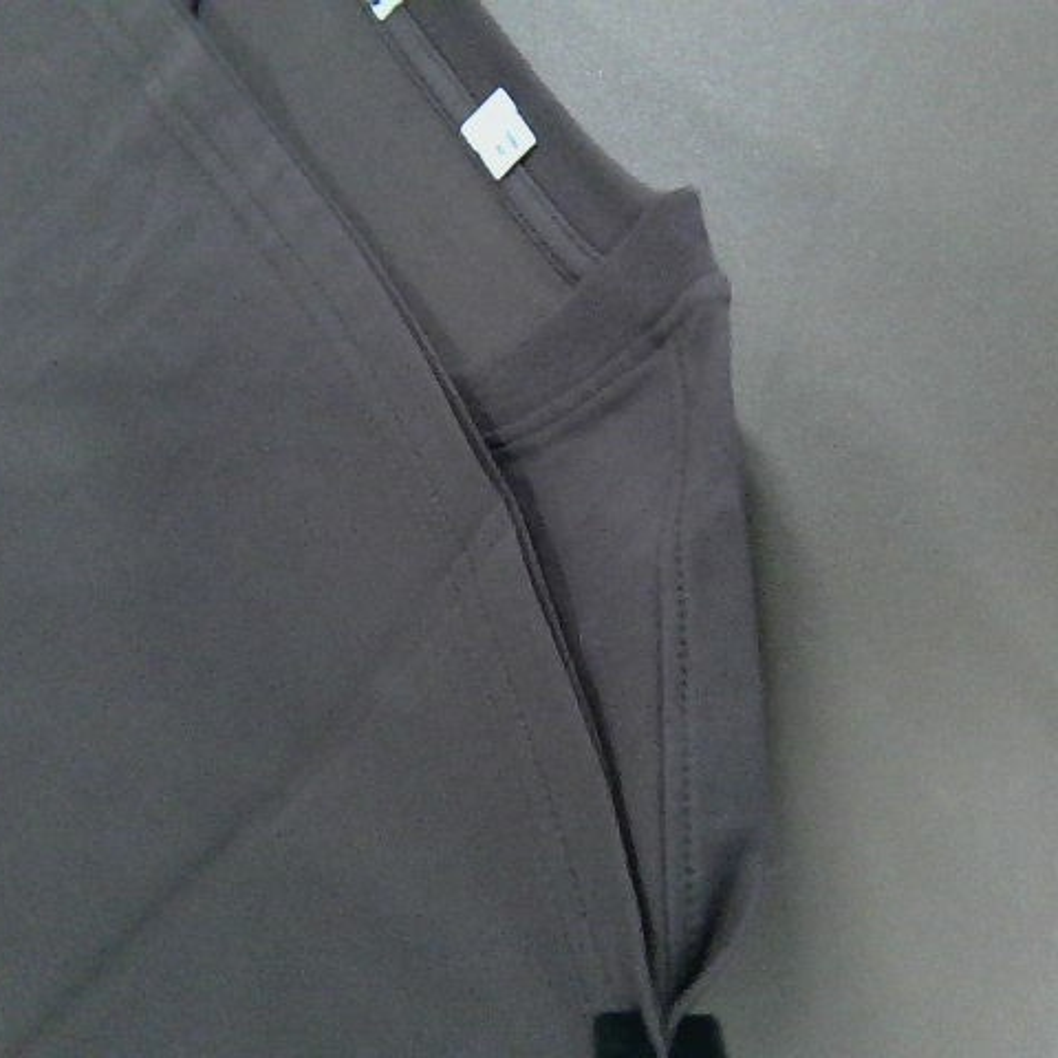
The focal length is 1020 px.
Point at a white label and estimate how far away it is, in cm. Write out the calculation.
Location: (492, 131)
Opposite edges: (479, 152), (518, 113)
Apparent span = sqrt((518 - 479)^2 + (152 - 113)^2) = 55 px
Physical span: about 1.3 cm
Distance = focal length * physical span / apparent span = 1020 * 1.3 / 55 = 24.1 cm
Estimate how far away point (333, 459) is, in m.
0.25
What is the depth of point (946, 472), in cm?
22.6
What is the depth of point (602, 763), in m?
0.21
